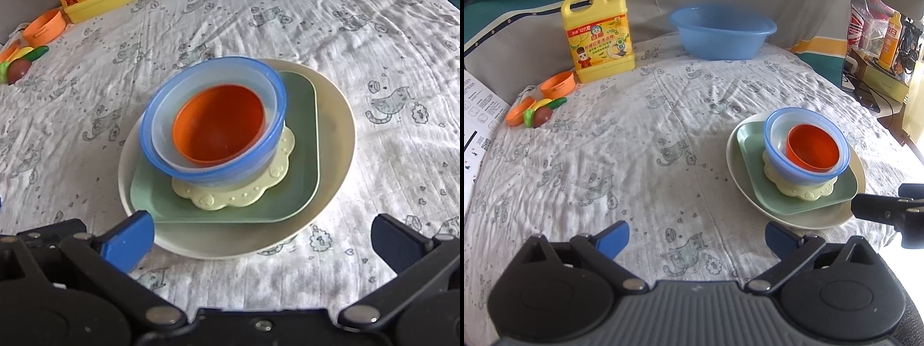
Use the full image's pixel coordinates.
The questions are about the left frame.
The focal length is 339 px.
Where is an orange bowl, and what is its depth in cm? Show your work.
Location: (219, 125)
Edge pixels: (177, 149), (259, 98)
Size in the image = √((259 − 177)² + (149 − 98)²) = 97 px
True size ≈ 6.6 cm
Distance = focal length × true size / size in the image = 339 × 6.6 / 97 = 23.1 cm
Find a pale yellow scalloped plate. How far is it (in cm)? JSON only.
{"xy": [230, 196], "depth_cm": 22.8}
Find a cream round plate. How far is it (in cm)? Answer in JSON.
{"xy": [333, 125], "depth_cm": 24.3}
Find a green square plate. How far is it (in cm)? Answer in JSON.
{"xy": [301, 184], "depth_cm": 22.0}
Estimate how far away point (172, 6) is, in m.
0.48
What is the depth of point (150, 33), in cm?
44.5
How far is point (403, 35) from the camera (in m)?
0.33
